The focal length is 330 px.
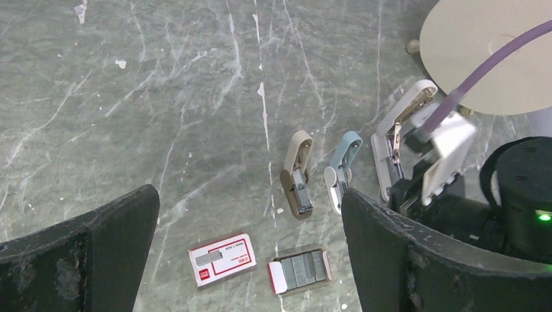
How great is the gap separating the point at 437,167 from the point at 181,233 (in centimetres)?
25.9

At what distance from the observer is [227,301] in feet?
1.147

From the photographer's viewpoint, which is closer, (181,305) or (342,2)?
(181,305)

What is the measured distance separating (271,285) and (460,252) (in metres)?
0.321

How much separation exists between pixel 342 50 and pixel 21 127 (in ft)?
1.466

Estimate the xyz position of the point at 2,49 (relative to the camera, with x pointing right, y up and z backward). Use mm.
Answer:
(-289, 112, -327)

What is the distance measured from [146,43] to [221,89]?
0.350ft

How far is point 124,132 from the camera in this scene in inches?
13.96

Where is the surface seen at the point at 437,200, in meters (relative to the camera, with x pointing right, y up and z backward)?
(0.143, -0.040, -0.295)

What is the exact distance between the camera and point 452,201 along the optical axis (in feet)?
0.970

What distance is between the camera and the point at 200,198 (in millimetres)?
370

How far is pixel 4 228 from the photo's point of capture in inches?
11.28

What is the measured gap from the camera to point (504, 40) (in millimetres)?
473

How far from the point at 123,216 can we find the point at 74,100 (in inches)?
11.73

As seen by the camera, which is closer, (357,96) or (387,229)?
(387,229)

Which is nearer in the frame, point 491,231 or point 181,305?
point 491,231

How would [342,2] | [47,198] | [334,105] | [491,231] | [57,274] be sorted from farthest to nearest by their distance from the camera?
[342,2]
[334,105]
[47,198]
[491,231]
[57,274]

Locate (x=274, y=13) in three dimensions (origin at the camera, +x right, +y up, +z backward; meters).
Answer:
(-0.003, 0.217, -0.493)

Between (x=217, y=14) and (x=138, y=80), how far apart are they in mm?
154

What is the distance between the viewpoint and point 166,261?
336 millimetres

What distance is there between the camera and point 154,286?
1.065 ft

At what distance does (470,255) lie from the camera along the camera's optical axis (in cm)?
7.5

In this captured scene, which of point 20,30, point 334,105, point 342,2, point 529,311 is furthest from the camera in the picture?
point 342,2
